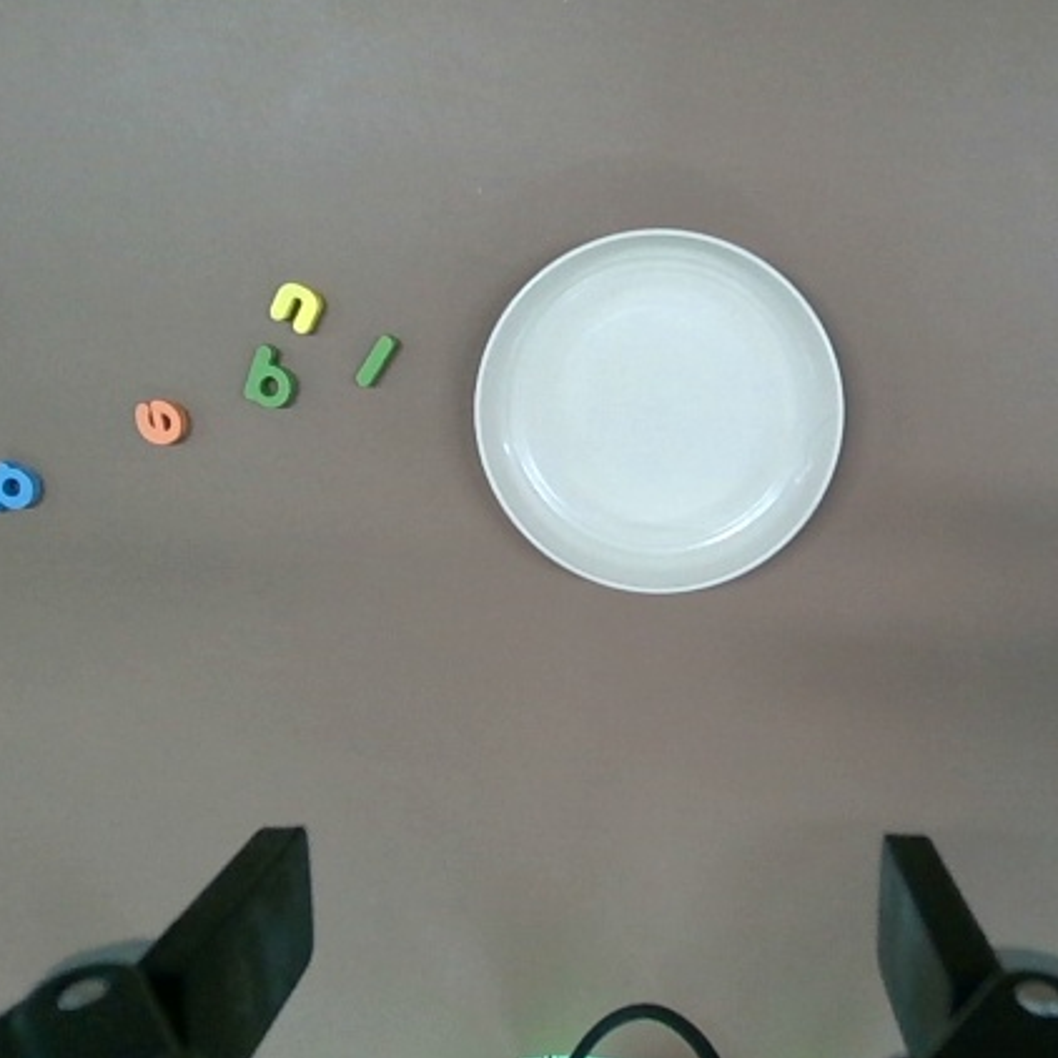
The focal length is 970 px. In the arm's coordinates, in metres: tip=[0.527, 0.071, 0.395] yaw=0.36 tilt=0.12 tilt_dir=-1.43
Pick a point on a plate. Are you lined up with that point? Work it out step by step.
Plate: at (658, 404)
Going straight down, the gripper lands at: (659, 443)
Gap right in the image ≈ 0.000 m
Gap up in the image ≈ 0.022 m
Image right, in the arm's axes = (cos(yaw), sin(yaw)) = (cos(0.36), sin(0.36)) = (0.936, 0.352)
Image up, in the arm's axes = (-sin(yaw), cos(yaw)) = (-0.352, 0.936)
Move = gap right × image right + gap up × image up = 0.000 × (0.936, 0.352) + 0.022 × (-0.352, 0.936) = (-0.008, 0.021) m
Goal = tip + move = (0.527, 0.071) + (-0.008, 0.021) = (0.519, 0.092) m
Distance to move = √((-0.008)² + 0.021²) = 0.022 m
Lined up (within 0.02 m)? 0.022 ≥ 0.02, so no
